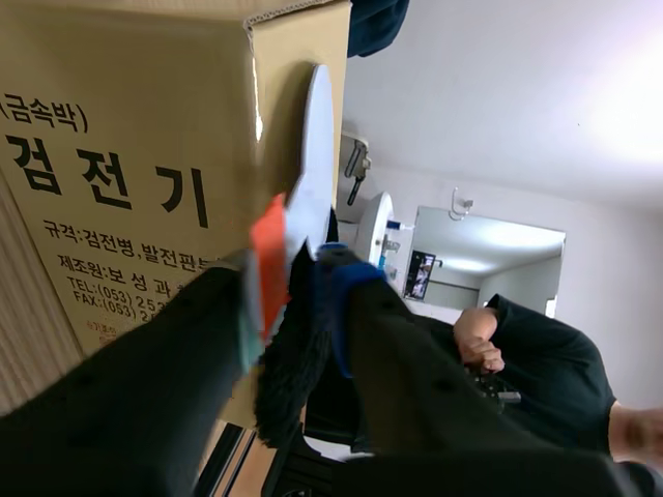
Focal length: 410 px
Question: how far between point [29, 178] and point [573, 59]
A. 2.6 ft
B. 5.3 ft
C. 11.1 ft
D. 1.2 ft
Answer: B.

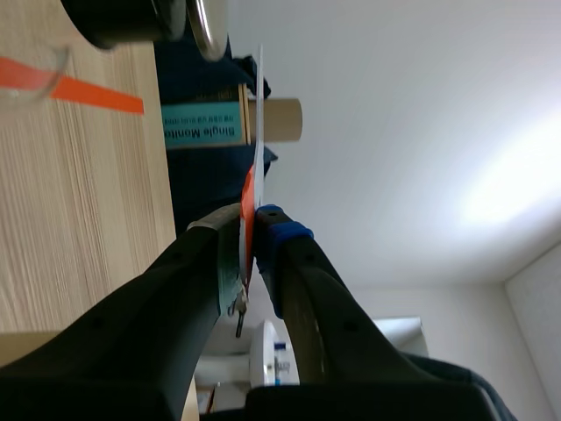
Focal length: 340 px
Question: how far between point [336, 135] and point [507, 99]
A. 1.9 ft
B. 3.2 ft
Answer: A.

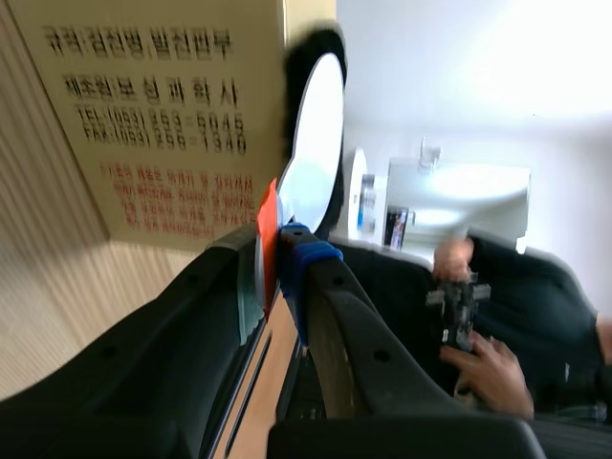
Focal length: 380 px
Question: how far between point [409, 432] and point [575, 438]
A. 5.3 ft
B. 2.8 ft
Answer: B.

